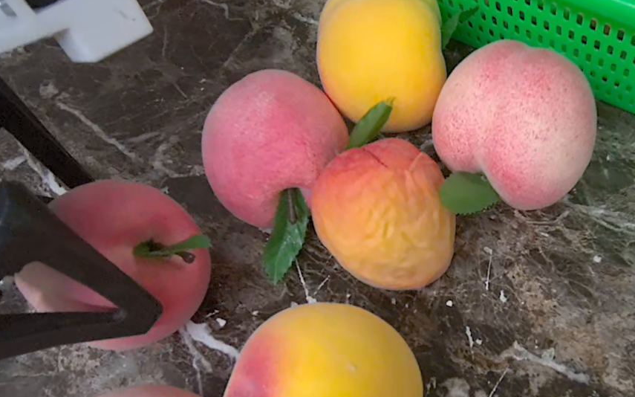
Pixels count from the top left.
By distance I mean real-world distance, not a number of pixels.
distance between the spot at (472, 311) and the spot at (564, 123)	103 millimeters
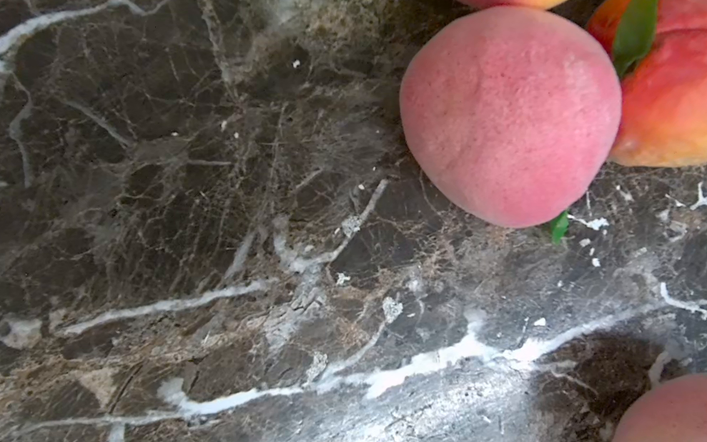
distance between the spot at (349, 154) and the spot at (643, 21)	123 millimeters
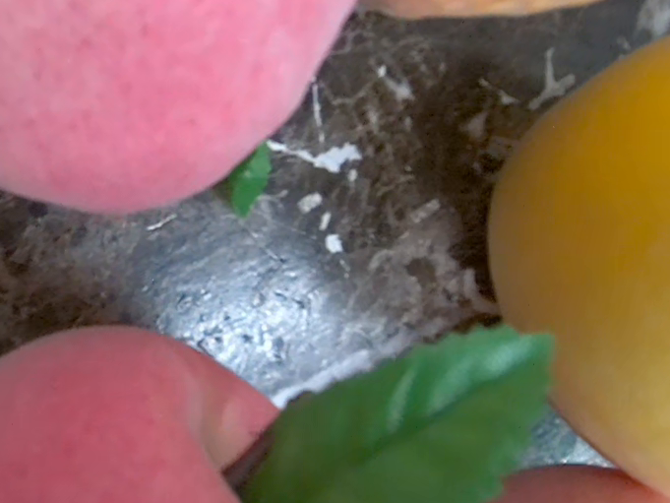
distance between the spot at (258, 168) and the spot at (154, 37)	70 millimeters
